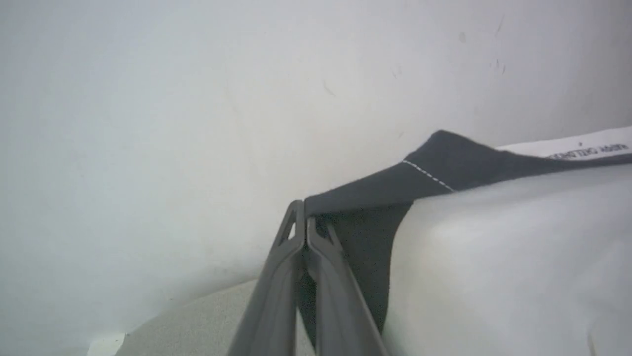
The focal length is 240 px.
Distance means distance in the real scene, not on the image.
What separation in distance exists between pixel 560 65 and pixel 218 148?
20.57 inches

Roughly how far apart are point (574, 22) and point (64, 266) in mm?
906

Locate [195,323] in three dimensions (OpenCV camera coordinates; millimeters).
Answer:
(-170, 217, 349)

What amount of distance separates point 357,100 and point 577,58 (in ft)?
1.15

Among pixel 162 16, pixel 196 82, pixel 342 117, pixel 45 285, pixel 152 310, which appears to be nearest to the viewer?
pixel 162 16

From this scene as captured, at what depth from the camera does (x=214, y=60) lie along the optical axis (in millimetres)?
277

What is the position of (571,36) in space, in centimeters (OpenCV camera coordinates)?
(37.0, -19.6, 32.2)

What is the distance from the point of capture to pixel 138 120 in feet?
0.99

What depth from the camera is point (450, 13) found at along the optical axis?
0.28m

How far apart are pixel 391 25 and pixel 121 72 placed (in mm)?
315

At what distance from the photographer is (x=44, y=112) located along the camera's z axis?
0.28 metres

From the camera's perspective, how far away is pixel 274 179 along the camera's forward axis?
388 mm

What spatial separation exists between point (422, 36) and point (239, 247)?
449mm

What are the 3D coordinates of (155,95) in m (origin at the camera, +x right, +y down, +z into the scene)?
(-0.189, -0.093, 0.288)

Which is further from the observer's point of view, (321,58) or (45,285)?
(45,285)

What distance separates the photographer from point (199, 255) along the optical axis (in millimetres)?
462

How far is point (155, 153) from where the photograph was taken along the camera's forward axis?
33.0cm

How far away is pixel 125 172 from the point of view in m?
0.34

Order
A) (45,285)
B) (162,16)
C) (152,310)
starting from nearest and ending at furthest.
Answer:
(162,16)
(45,285)
(152,310)

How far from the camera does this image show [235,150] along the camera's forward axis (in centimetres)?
34.7

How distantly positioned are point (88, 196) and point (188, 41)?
27.8cm

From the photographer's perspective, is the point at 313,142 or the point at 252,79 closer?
the point at 252,79

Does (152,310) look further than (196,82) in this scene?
Yes
